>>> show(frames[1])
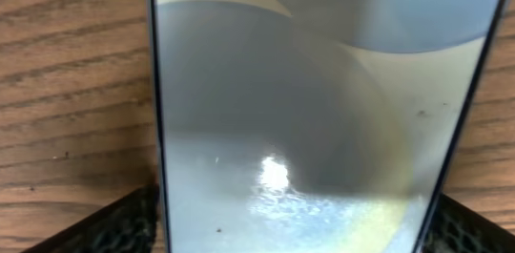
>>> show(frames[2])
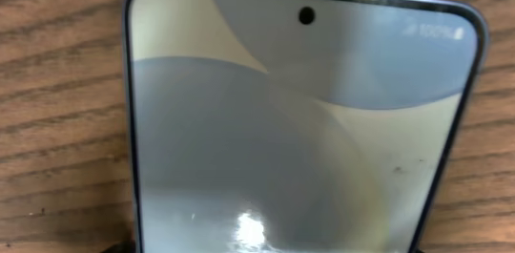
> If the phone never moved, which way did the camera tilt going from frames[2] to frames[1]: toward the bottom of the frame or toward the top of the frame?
Toward the bottom of the frame.
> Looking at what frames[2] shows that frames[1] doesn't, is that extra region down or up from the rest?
Up.
